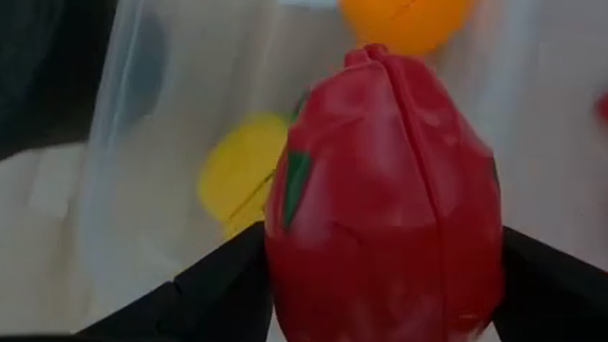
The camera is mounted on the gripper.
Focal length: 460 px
distance from the surface at [26, 288] to the surface at [292, 42] is roughly seven inches
distance from the surface at [402, 10] to the surface at [515, 55] is roughly three inches
distance from the surface at [75, 314] to the surface at [511, 145] is roughly nine inches
From where the picture was taken, the surface at [558, 155] is about eight inches away.
In this image, the depth of the surface at [26, 288] is roughly ten inches.
From the lens, the surface at [402, 10] is about seven inches away.
